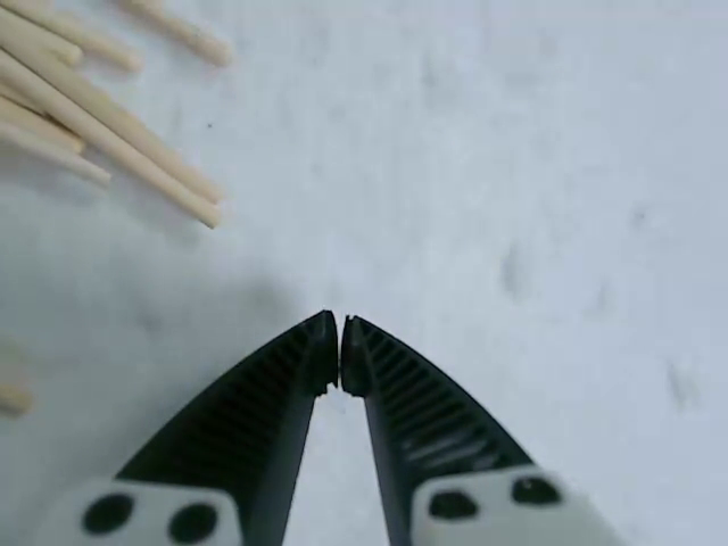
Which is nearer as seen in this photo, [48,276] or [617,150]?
[48,276]

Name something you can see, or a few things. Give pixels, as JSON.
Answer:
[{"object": "desk", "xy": [512, 170]}]

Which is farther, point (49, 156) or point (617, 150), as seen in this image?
point (617, 150)

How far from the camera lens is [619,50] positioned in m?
0.212

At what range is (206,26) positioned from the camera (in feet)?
0.514

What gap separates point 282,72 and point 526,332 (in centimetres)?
12.2

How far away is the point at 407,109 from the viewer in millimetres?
180

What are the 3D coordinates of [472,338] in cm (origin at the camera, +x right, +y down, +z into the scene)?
(3.4, 2.3, 18.1)

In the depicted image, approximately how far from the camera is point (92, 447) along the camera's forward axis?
5.38 inches

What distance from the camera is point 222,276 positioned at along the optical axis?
152mm

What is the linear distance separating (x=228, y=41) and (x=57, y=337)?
0.099 metres

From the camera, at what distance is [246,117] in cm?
15.9

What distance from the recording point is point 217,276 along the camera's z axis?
15.1 cm

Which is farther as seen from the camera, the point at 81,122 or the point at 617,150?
the point at 617,150

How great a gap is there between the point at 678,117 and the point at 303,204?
167 mm

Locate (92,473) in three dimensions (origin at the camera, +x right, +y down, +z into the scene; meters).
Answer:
(-0.074, 0.053, 0.135)

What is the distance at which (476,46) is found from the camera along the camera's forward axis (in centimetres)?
19.0

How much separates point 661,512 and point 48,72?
0.827 ft
